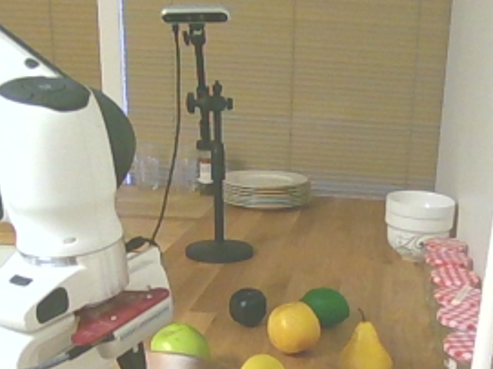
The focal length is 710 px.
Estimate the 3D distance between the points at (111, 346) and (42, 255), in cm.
12.0
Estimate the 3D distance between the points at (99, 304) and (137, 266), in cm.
6.6
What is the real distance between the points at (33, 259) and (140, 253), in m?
0.12
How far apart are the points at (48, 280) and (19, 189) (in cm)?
7.4
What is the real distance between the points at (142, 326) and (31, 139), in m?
0.22
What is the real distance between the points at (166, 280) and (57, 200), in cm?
17.1
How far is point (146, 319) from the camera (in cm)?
68.7
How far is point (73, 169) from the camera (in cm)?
54.8
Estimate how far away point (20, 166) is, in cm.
54.0
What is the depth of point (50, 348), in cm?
59.3
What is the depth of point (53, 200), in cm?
55.0
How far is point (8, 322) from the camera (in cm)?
54.8
